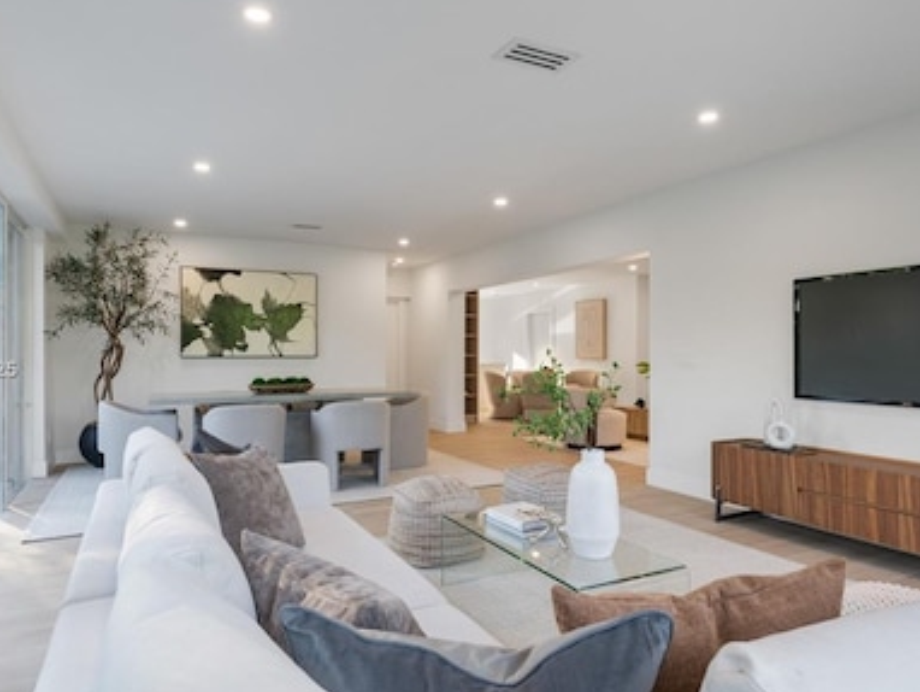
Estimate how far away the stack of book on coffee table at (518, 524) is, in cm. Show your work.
Edges: (484, 509), (555, 530)
Real size ≈ 31.6 cm
Apparent size = √((555 − 484)² + (530 − 509)²) = 74 px
Focal length ≈ 670 px
Distance = focal length × real size ÷ apparent size = 670 × 31.6 ÷ 74 = 286.1 cm
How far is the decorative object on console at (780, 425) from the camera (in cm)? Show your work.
Edges: (779, 400), (779, 450)
Real size ≈ 33.1 cm
Apparent size = 450 − 400 = 50 px
Distance = focal length × real size ÷ apparent size = 670 × 33.1 ÷ 50 = 443.5 cm
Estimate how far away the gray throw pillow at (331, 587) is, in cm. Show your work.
Edges: (239, 555), (423, 637)
Real size ≈ 35.4 cm
Apparent size = √((423 − 239)² + (637 − 555)²) = 201 px
Distance = focal length × real size ÷ apparent size = 670 × 35.4 ÷ 201 = 118.0 cm
